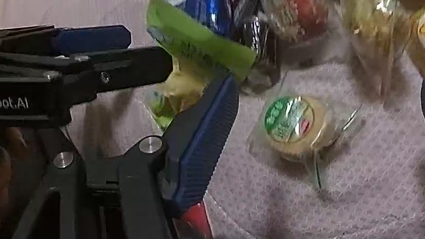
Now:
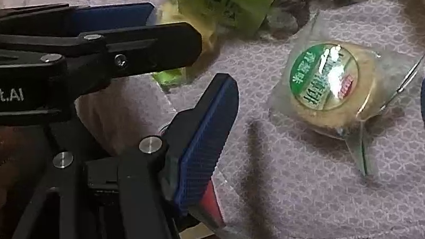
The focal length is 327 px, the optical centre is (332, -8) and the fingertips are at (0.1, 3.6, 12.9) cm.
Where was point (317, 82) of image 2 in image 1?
[284, 122]
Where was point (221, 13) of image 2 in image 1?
[212, 72]
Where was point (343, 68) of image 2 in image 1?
[302, 113]
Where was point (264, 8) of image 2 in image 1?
[246, 69]
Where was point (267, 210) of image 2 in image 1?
[248, 223]
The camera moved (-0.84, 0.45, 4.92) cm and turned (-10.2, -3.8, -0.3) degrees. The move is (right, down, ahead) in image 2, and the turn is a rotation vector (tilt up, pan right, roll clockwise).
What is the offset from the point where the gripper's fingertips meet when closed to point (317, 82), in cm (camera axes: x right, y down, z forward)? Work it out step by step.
Same point in image 1: (284, 122)
Lens distortion: too large to triangulate
Estimated depth ≈ 11.5 cm
Right of the camera = (x - centre x) * depth / focal length = (317 - 332) * 11.5 / 327 = -0.5 cm
Down from the camera = (y - centre y) * depth / focal length = (82 - (-8)) * 11.5 / 327 = 3.2 cm
Offset = (right, down, depth) - fingertips = (-0.5, 3.2, 11.5) - (0.1, 3.6, 12.9) = (-0.6, -0.4, -1.4) cm
Would closing now pinch that exact spot? yes
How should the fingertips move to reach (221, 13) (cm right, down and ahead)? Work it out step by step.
Same point in image 1: (212, 72)
Lens distortion: too large to triangulate
Estimated depth ≈ 15.1 cm
Right of the camera ≈ -5.3 cm
Down from the camera ≈ 1.0 cm
Offset = (right, down, depth) - fingertips = (-5.3, 1.0, 15.1) - (0.1, 3.6, 12.9) = (-5.4, -2.6, 2.2) cm
Would closing now pinch that exact spot? no
